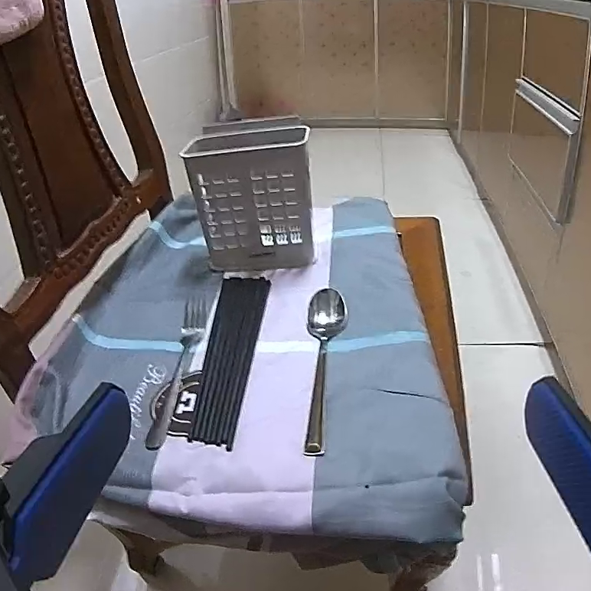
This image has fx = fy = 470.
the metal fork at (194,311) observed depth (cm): 51.2
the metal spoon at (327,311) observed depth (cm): 48.5
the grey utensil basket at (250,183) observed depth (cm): 52.1
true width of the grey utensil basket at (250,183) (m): 0.136
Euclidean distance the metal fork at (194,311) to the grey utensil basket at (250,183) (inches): 6.2
